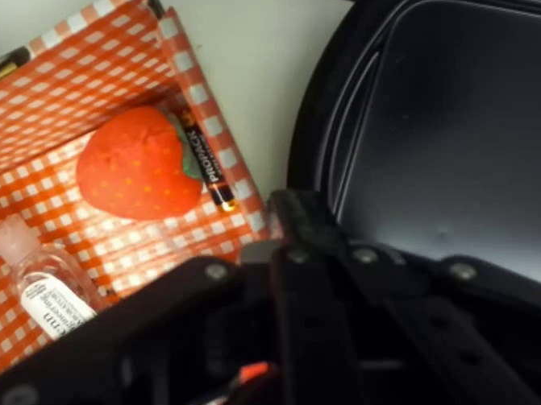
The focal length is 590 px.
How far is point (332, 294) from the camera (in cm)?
10.7
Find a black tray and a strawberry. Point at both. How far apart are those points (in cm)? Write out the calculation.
Black tray: at (493, 146), depth ≈ 24.5 cm
Strawberry: at (135, 182), depth ≈ 23.9 cm
Offset across the image ≈ 14.8 cm
Depth offset = 24.5 − 23.9 = 0.6 cm
Total distance = √(offset across the image² + depth offset²) = √(14.8² + 0.6²) = 14.8 cm
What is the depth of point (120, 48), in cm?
20.7
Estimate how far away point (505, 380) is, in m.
0.082
